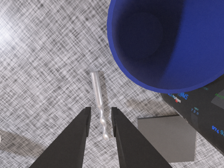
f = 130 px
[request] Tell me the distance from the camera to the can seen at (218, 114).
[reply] 9.9 cm.
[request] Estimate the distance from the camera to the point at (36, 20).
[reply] 16.8 cm.
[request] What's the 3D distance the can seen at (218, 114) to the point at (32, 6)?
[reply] 22.4 cm.
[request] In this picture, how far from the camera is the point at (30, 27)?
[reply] 17.0 cm.
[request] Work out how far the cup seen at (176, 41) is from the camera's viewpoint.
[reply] 15.2 cm.
